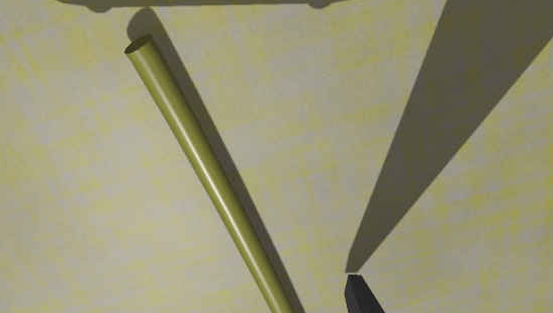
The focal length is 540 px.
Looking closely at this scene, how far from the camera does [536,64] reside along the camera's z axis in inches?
4.16

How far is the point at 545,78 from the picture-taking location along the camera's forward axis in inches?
4.24

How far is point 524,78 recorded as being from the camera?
107 millimetres

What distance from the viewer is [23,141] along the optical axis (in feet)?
0.33

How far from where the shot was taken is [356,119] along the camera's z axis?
0.352 feet

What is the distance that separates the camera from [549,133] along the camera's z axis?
11.5cm
